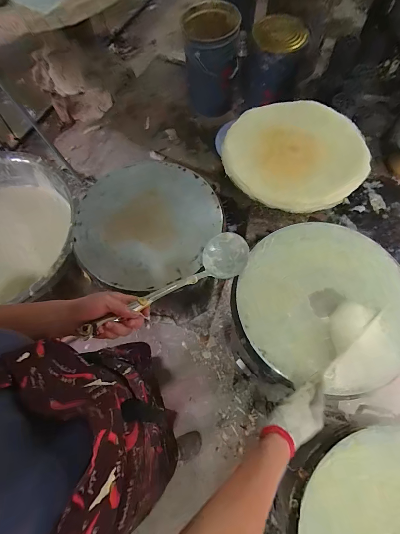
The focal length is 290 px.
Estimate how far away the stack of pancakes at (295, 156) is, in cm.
79.3
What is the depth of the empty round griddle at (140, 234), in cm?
79.0
